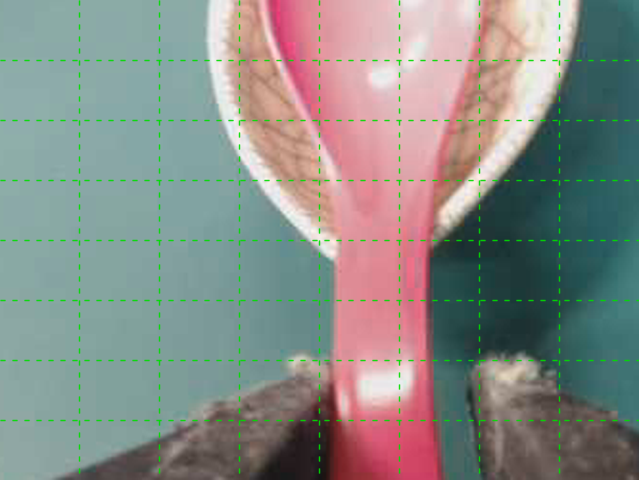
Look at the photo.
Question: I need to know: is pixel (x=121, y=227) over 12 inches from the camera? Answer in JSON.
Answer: {"answer": false}

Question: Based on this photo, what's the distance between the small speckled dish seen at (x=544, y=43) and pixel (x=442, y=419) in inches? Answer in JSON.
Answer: {"answer_in": 2.5}

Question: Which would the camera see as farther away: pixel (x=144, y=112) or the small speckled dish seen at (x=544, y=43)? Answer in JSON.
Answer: {"answer": "pixel (x=144, y=112)"}

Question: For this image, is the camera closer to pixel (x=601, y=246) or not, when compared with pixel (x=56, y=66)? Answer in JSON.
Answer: {"answer": true}

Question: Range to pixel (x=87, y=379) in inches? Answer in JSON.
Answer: {"answer_in": 8.5}

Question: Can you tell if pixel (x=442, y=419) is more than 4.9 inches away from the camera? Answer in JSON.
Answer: {"answer": true}

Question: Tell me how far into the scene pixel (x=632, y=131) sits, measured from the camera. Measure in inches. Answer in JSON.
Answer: {"answer_in": 8.9}

